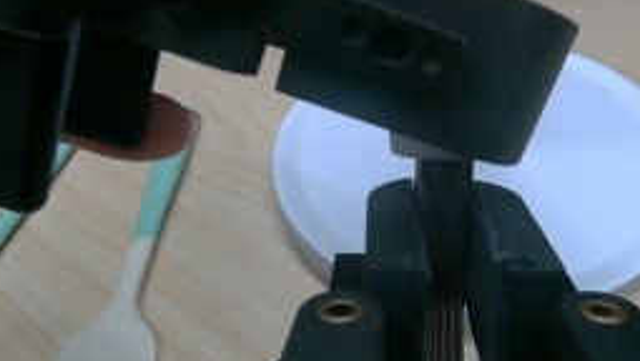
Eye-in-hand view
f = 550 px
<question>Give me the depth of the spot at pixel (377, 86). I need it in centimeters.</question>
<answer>Its depth is about 6.4 cm.</answer>
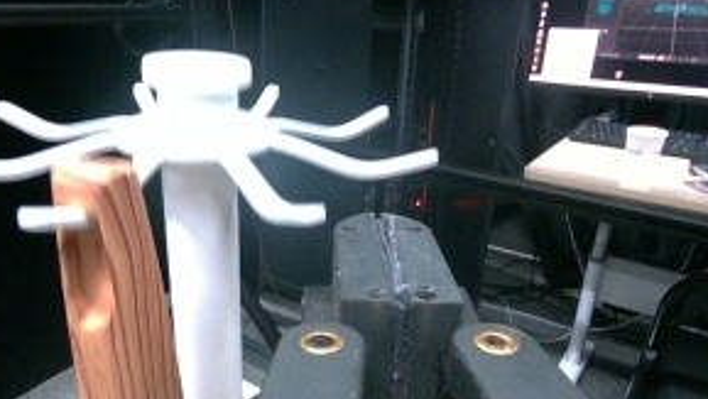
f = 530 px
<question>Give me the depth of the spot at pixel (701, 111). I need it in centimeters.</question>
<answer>Its depth is about 153.4 cm.</answer>
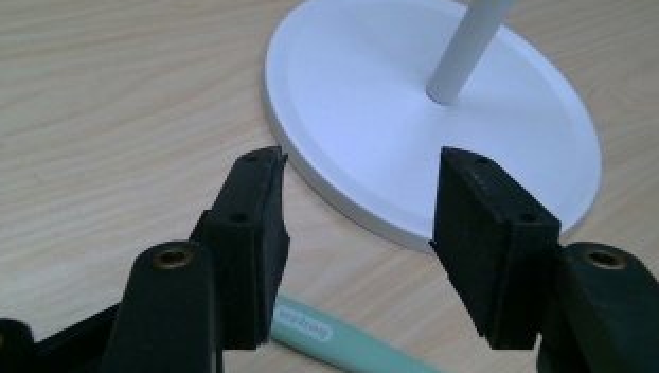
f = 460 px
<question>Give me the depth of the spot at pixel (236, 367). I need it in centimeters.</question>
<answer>Its depth is about 17.4 cm.</answer>
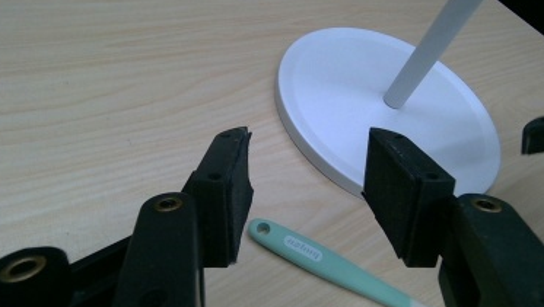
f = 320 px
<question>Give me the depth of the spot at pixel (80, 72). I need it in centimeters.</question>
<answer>Its depth is about 23.8 cm.</answer>
